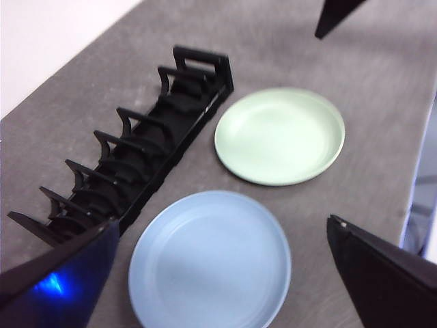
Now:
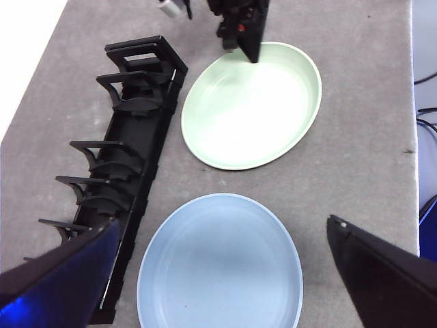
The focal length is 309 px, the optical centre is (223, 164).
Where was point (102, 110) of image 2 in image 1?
[146, 95]
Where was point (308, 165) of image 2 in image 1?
[315, 197]
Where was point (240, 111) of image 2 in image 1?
[269, 137]
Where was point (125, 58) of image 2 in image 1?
[185, 60]
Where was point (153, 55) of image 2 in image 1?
[213, 67]
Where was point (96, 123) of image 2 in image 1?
[136, 103]
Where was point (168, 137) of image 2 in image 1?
[199, 136]
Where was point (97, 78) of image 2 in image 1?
[159, 67]
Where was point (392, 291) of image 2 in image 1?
on the gripper
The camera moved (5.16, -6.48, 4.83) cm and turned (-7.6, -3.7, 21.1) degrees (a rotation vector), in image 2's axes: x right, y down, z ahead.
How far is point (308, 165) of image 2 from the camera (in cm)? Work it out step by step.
Same point in image 1: (315, 197)
Lens distortion: small
Without the rotation = (315, 197) rotated by (7.6, 3.7, -21.1) degrees = (335, 117)
Shift in y = 117 - 165 = -48 px
Pixels from centre = 117 - 164 = -47 px
Depth = (focal length * move down - pixels from centre * move ahead) / shift = (309 * (-6.48) - (-47) * 4.83) / (-48) = (-2002.32 - (-227.01)) / (-48) = -1775.31 / (-48) = 37.0 cm
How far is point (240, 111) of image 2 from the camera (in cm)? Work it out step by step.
Same point in image 1: (269, 137)
Lens distortion: small
Without the rotation = (269, 137) rotated by (7.6, 3.7, -21.1) degrees = (270, 76)
Shift in y = 76 - 111 = -35 px
Pixels from centre = 76 - 164 = -88 px
Depth = (focal length * move down - pixels from centre * move ahead) / shift = (309 * (-6.48) - (-88) * 4.83) / (-35) = (-2002.32 - (-425.04)) / (-35) = -1577.28 / (-35) = 45.1 cm
